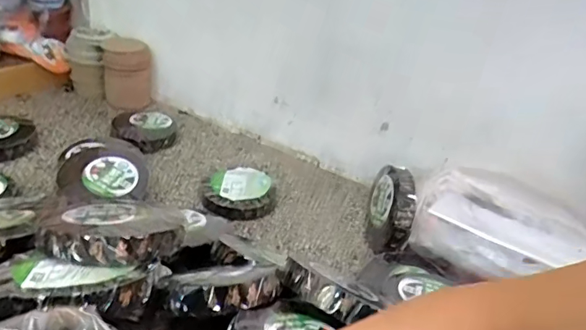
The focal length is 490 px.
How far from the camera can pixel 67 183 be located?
1.11 metres

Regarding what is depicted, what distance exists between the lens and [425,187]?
1.15 m

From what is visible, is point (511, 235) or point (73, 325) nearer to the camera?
point (73, 325)

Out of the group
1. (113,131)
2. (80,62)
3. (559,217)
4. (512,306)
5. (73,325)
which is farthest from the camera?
(80,62)

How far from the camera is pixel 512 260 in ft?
3.20

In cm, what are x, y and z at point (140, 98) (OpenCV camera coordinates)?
(-52.3, -22.8, 166.9)

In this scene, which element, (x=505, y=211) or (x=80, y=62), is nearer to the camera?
(x=505, y=211)

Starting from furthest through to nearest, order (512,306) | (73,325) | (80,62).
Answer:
(80,62) > (73,325) > (512,306)

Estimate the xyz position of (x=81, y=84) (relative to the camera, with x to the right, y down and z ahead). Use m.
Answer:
(-0.730, -0.277, 1.680)

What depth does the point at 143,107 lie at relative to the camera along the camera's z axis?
1.69 metres

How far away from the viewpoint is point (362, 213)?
1.29m

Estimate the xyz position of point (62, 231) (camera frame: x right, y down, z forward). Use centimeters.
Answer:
(-29.7, 8.6, 62.6)

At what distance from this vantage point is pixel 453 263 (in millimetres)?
1028

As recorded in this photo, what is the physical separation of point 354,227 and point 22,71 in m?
1.24

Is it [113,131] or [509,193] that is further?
[113,131]

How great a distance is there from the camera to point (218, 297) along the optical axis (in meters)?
0.66

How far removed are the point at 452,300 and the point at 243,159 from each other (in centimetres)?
114.7

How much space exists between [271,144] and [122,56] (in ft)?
1.85

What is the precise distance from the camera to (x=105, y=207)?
0.73 meters

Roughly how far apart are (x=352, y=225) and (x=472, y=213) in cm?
29.2

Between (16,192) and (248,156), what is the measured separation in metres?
0.62

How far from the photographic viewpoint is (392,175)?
1092 mm

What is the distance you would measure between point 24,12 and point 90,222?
1.47 metres
